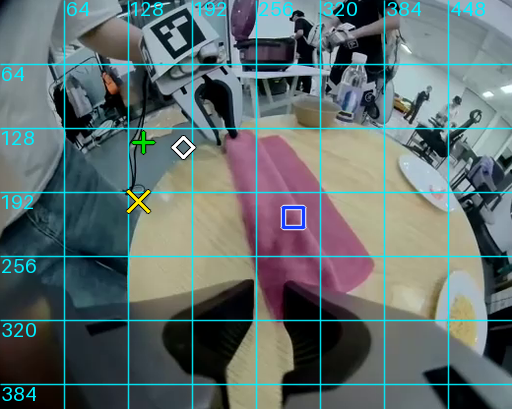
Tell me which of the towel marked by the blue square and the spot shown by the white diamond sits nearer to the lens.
The towel marked by the blue square.
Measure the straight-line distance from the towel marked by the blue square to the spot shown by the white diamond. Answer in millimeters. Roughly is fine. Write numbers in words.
One thousand eight hundred forty-six millimetres.
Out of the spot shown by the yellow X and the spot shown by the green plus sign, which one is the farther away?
The spot shown by the green plus sign.
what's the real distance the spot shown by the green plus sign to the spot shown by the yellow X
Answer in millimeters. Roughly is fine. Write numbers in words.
One thousand two hundred thirteen millimetres.
